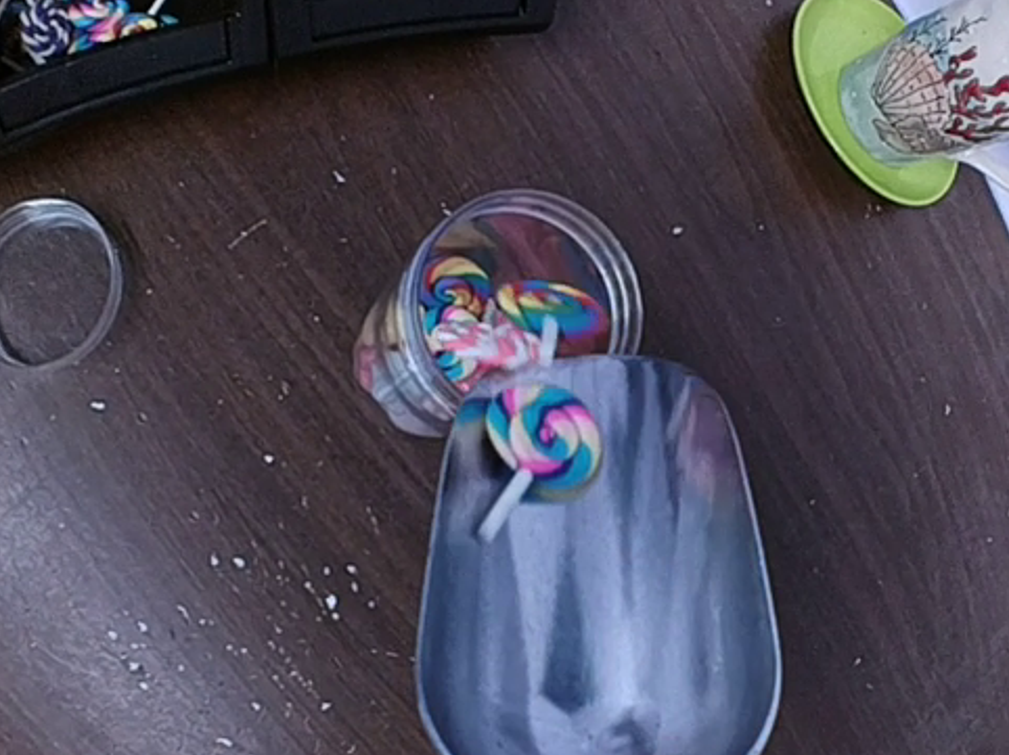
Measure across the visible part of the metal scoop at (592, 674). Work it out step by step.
Actual size ≈ 5.7 cm
Edges: (419, 674), (779, 674)
Apparent size = 779 − 419 = 360 px
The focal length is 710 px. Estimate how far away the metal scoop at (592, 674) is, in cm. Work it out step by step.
Distance = focal length × actual size ÷ apparent size = 710 × 5.7 ÷ 360 = 11.2 cm
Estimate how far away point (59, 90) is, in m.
0.172
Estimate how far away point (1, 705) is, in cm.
20.6
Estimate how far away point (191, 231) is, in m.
0.235
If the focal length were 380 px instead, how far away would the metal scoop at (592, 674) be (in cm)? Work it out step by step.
Distance = focal length × actual size ÷ apparent size = 380 × 5.7 ÷ 360 = 6.0 cm
